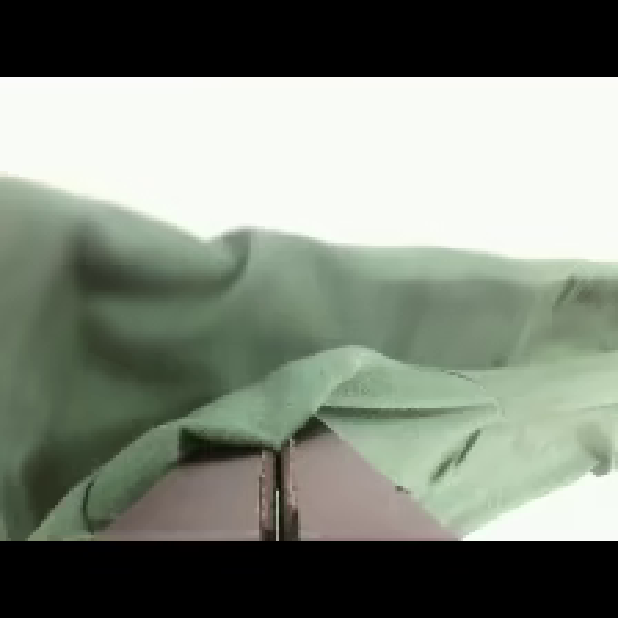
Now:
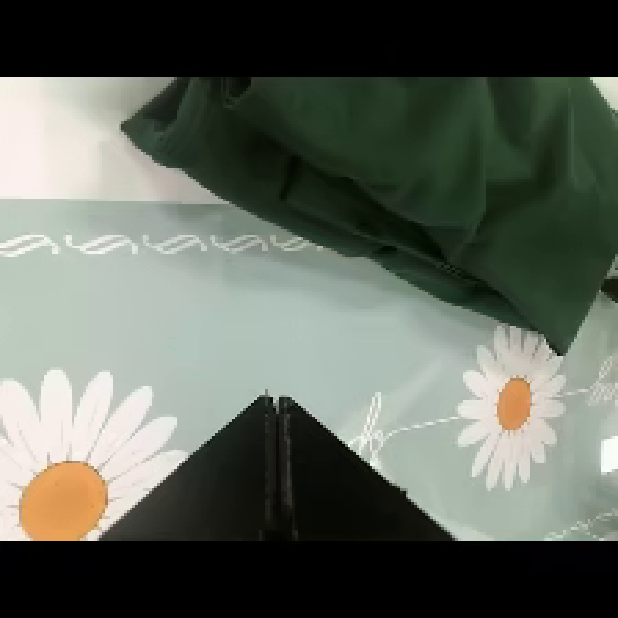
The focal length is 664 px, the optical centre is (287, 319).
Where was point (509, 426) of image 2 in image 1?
out of view
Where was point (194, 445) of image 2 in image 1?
out of view
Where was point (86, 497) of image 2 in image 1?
out of view
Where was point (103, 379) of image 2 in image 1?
out of view
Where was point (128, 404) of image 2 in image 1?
out of view
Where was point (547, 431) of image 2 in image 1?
out of view
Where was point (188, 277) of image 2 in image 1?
out of view
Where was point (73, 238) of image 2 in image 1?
out of view
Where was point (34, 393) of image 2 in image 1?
out of view
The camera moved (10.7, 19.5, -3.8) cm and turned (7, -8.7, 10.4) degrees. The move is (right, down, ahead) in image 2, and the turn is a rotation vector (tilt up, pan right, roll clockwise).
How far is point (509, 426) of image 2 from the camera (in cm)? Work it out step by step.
Match in image 1: out of view, so can't triangulate
Depth ≈ 46.0 cm
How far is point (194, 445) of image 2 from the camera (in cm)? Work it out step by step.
Match in image 1: out of view, so can't triangulate
Depth ≈ 32.0 cm
